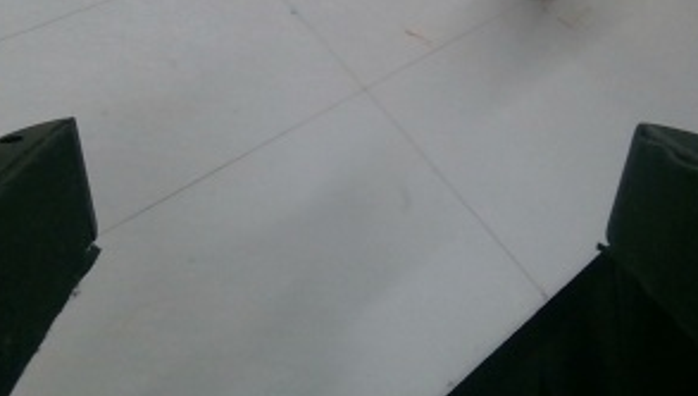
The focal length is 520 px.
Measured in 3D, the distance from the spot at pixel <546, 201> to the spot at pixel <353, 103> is 3.4in.
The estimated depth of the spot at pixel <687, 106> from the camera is 9.8in.
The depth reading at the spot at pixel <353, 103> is 8.3in.
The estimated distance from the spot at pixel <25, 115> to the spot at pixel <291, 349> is 5.0in.
